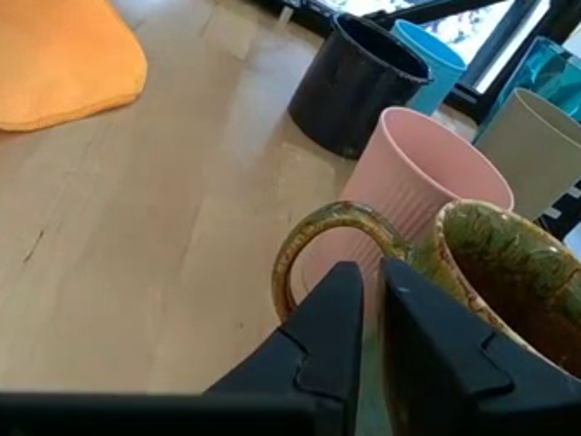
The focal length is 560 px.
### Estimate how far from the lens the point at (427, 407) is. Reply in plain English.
7.2 cm, roughly.

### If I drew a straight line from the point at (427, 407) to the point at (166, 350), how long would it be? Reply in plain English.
Roughly 19.7 cm in a straight line.

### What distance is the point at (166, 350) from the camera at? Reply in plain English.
About 25.2 cm from the camera.

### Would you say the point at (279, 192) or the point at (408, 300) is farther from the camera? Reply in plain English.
The point at (279, 192).

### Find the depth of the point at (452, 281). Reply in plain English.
The point at (452, 281) sits about 18.9 cm away.

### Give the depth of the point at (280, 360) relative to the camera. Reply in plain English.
The depth is 6.6 cm.

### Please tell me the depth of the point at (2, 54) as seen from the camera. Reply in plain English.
Depth: 33.6 cm.

